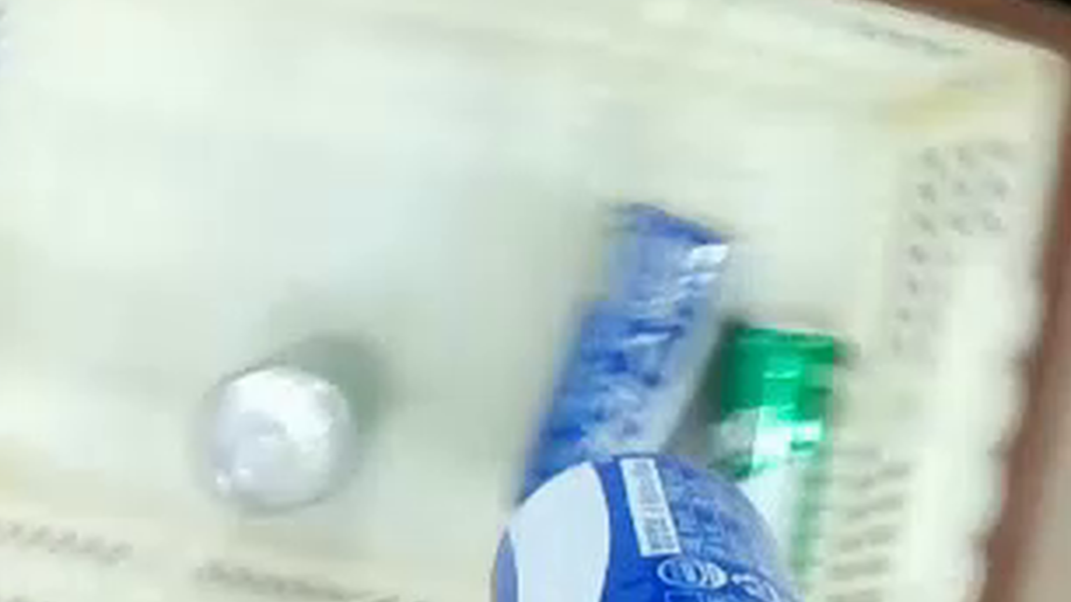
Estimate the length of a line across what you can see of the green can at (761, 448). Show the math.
Actual size ≈ 4.6 cm
Opposite edges: (712, 442), (823, 456)
Size in pixels = sqrt((823 - 712)^2 + (456 - 442)^2) = 112 px
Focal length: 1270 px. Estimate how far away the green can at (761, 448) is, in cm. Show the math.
Distance from the camera = focal length * actual size / size in pixels = 1270 * 4.6 / 112 = 52.2 cm
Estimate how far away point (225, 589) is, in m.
0.458
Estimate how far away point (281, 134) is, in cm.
50.7
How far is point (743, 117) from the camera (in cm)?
51.8
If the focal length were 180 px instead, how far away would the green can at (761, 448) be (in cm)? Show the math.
Distance from the camera = focal length * actual size / size in pixels = 180 * 4.6 / 112 = 7.4 cm
